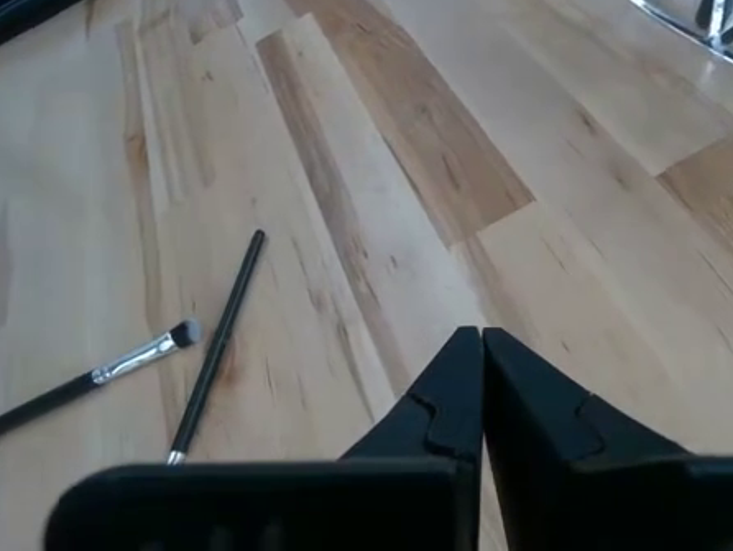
Question: The bristled brush at (x=181, y=338) is on the left or the right of the end effector?
Answer: Left

Question: The black handle at (x=82, y=385) is on the left or the right of the end effector?
Answer: Left

Question: What advance is still needed to bring the fingertips level with the bristled brush at (x=181, y=338)?
Answer: 11.5 centimetres

Question: How far must I push the gripper forward so the fingertips line up with the black handle at (x=82, y=385)?
Answer: 11.0 centimetres

Question: Is it an upward or downward move in the gripper's image to point at the black handle at (x=82, y=385)?
Answer: Down

